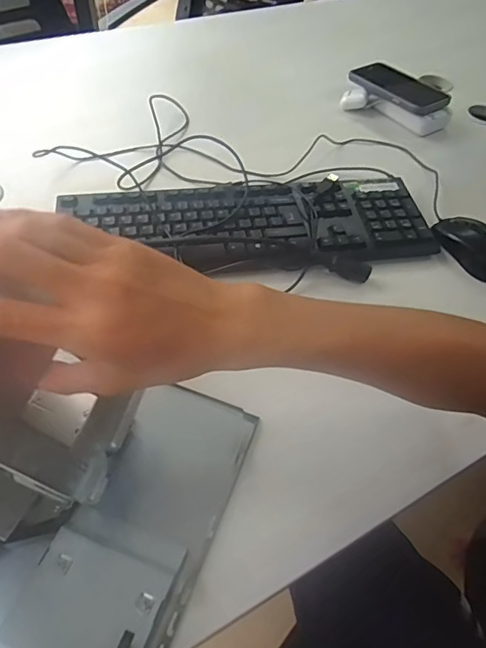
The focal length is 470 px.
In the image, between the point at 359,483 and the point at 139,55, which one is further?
the point at 139,55

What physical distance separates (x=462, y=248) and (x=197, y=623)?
484 mm

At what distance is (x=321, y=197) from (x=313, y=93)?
340 millimetres

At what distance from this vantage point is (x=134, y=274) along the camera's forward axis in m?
0.25

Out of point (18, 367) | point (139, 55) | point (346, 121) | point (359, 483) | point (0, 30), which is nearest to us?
point (18, 367)

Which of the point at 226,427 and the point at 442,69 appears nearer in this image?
the point at 226,427

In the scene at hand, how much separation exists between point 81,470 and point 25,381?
0.07 m

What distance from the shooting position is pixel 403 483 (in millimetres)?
395

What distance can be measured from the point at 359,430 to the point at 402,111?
57.4cm

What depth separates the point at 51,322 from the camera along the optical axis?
9.07 inches

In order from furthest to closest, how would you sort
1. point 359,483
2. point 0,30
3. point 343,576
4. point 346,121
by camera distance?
point 0,30
point 346,121
point 343,576
point 359,483

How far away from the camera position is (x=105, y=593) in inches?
12.56

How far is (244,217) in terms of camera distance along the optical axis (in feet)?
1.85

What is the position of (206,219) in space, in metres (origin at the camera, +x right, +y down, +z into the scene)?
(-0.043, -0.123, 0.559)

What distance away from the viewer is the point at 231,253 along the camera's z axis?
530 mm

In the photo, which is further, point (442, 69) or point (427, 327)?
point (442, 69)

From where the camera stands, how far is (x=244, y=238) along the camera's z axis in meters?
0.54

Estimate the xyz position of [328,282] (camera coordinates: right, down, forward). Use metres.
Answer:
(0.097, -0.047, 0.540)

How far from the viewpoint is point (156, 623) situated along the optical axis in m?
0.32

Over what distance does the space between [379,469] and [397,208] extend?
0.34m

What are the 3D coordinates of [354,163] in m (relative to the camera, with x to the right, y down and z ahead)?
(0.163, -0.234, 0.690)

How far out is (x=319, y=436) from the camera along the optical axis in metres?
0.42

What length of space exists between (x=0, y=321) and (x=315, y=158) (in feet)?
1.80
